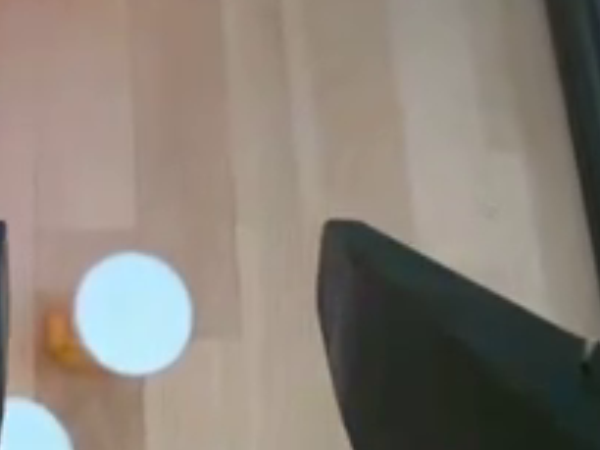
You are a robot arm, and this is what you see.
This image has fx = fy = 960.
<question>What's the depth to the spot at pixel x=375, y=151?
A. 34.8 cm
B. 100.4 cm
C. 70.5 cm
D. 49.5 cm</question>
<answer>D. 49.5 cm</answer>
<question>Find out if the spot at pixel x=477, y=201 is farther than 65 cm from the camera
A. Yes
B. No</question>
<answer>B. No</answer>
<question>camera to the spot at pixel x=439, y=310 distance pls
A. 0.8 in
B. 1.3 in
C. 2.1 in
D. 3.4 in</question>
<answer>D. 3.4 in</answer>
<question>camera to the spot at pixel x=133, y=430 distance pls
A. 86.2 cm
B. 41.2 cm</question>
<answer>B. 41.2 cm</answer>
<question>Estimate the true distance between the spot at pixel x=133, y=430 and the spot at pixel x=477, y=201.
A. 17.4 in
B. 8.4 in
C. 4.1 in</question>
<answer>B. 8.4 in</answer>
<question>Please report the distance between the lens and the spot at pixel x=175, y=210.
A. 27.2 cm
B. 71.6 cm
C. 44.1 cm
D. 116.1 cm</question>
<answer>C. 44.1 cm</answer>
